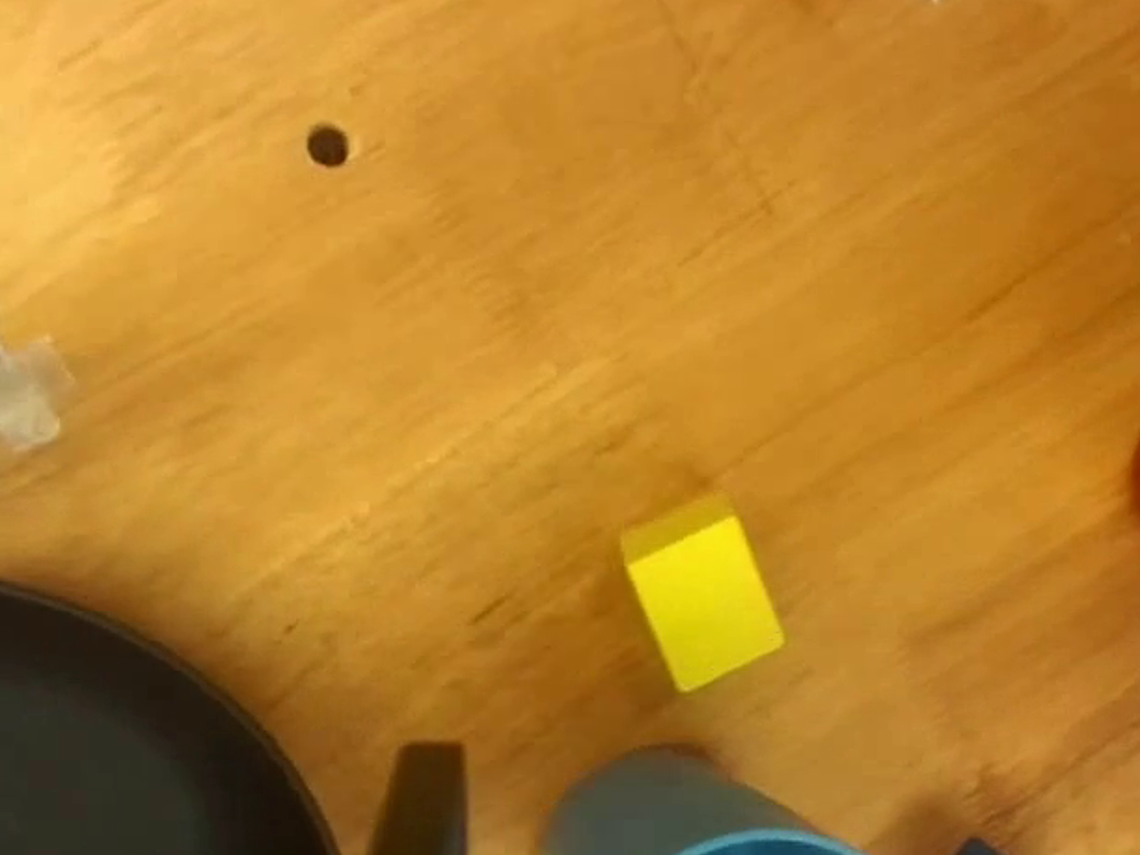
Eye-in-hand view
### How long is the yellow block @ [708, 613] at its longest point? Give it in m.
Approximately 0.039 m

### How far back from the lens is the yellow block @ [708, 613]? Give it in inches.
Approximately 12.4 in

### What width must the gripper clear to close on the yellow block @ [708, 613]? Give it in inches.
Approximately 1.1 in

